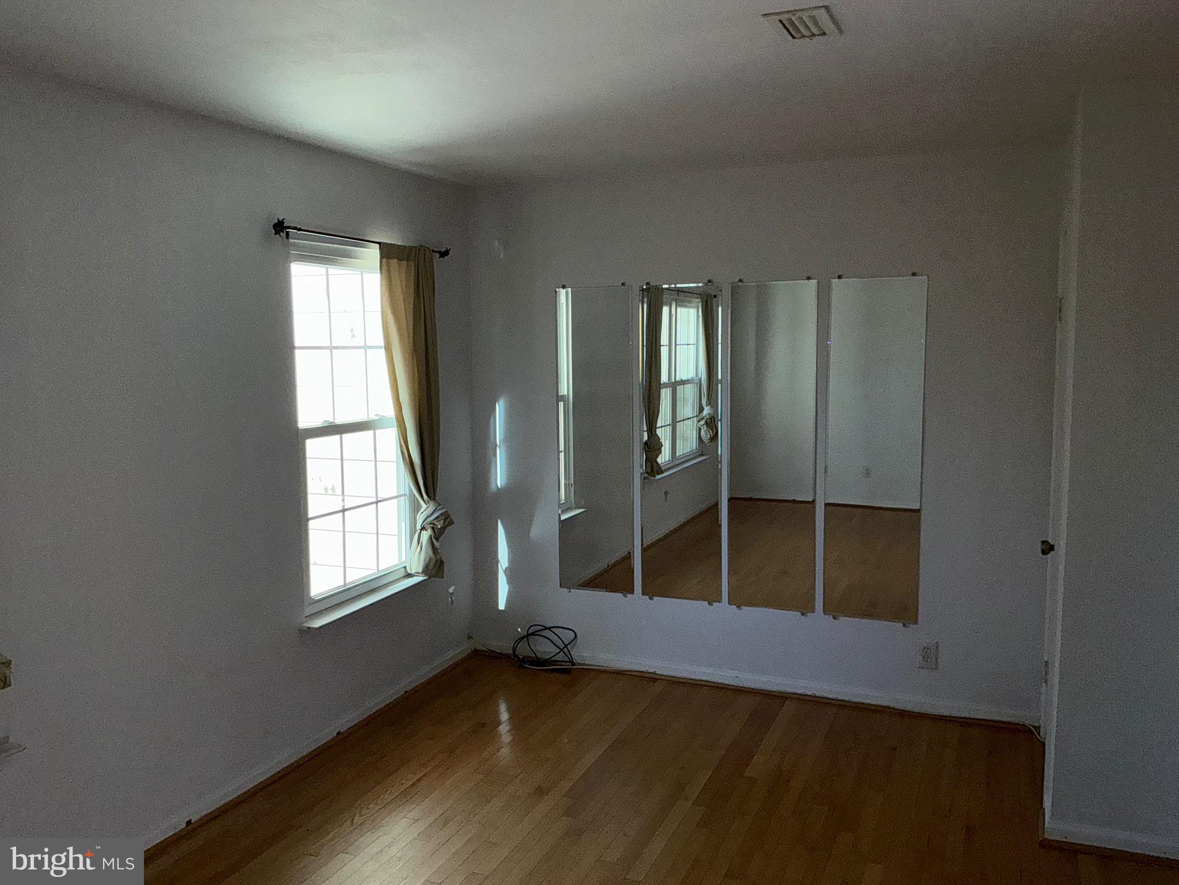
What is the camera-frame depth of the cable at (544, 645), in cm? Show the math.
Opposite edges: (512, 646), (573, 646)
Actual span across the view ≈ 31.6 cm
Span in pixels = 573 - 512 = 61 px
Focal length ≈ 950 px
Depth = focal length · actual span / span in pixels = 950 · 31.6 / 61 = 492.1 cm
